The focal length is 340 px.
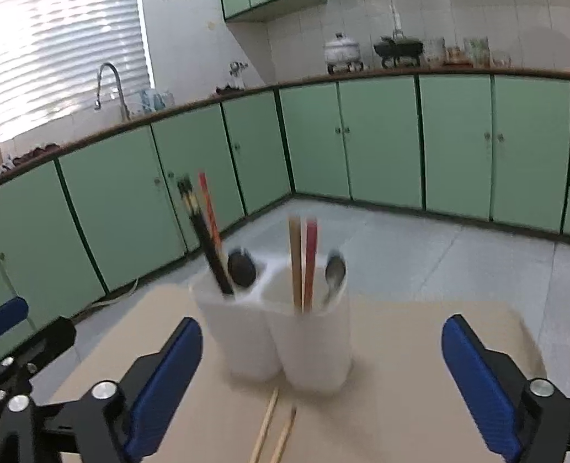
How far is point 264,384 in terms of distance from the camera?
33.9 cm

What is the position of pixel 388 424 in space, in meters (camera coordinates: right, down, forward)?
(0.089, 0.176, 0.263)

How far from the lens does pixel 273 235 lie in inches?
72.08

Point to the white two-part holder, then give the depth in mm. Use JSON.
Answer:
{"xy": [286, 336], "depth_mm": 283}

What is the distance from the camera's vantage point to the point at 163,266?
165.7 cm

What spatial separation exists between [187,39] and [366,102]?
133.4cm

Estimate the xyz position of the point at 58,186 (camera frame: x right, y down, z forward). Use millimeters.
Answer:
(-982, -184, 1213)

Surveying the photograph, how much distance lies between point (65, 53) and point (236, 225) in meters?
1.511

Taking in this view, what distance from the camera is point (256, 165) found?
2002mm

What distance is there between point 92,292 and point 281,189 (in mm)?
1320

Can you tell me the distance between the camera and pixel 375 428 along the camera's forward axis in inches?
10.32

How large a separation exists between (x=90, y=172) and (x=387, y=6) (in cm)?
192.9

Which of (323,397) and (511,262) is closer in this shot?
(323,397)

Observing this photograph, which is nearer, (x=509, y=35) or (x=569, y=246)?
(x=569, y=246)

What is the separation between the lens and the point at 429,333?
35.2 cm

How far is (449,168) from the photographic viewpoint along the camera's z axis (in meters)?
1.444

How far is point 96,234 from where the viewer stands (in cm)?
138.0

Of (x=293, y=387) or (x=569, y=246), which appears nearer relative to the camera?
(x=293, y=387)
